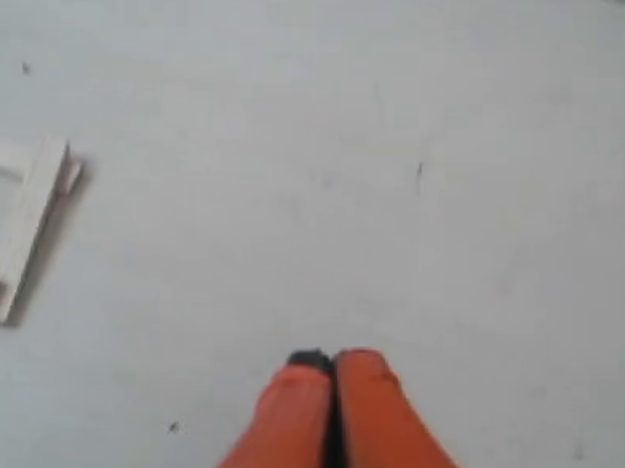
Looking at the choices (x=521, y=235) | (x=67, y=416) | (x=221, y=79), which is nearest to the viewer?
(x=67, y=416)

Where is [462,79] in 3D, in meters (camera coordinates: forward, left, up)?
(0.528, -0.102, 0.105)

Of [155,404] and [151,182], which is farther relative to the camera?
[151,182]

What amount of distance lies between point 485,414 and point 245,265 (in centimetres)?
15.8

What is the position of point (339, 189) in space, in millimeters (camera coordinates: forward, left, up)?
(488, -17, 28)

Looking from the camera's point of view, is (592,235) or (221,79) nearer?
(592,235)

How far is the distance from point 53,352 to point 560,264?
0.29 m

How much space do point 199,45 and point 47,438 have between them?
0.888 feet

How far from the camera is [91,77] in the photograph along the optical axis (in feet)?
1.73

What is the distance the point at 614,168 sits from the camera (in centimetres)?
49.7

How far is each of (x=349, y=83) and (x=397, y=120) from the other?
0.04m

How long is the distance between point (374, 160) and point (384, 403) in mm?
406

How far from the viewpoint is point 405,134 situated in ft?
1.66

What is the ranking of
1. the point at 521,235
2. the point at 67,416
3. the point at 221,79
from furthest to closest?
the point at 221,79, the point at 521,235, the point at 67,416

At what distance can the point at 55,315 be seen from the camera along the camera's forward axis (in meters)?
0.45

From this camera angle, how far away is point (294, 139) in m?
0.51

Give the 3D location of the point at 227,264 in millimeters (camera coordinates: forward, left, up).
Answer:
(464, 50, -18)

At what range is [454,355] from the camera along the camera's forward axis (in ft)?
1.45

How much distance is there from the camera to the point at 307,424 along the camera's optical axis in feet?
0.31

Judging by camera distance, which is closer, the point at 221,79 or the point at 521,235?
the point at 521,235

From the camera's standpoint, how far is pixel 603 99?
52.1 centimetres

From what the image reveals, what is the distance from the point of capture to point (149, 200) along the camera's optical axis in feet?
1.58

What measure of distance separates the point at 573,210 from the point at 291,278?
179mm
